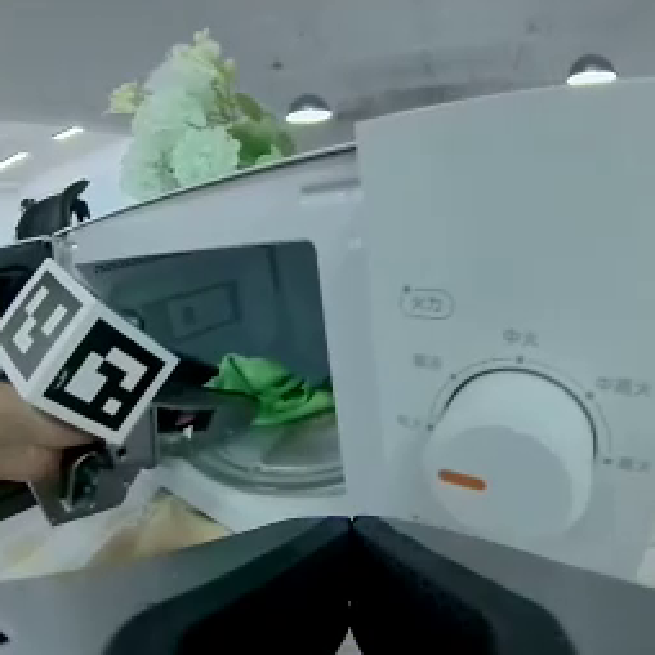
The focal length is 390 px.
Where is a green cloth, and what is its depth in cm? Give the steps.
Location: (282, 398)
Edges: (219, 371), (313, 415)
Size in the image = √((313 - 219)² + (415 - 371)²) = 104 px
Actual size ≈ 9.4 cm
Distance = focal length · actual size / size in the image = 390 · 9.4 / 104 = 35.2 cm
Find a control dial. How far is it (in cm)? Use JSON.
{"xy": [511, 447], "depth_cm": 7.7}
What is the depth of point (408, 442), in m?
0.11
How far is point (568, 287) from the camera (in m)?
0.08
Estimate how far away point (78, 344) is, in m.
0.18
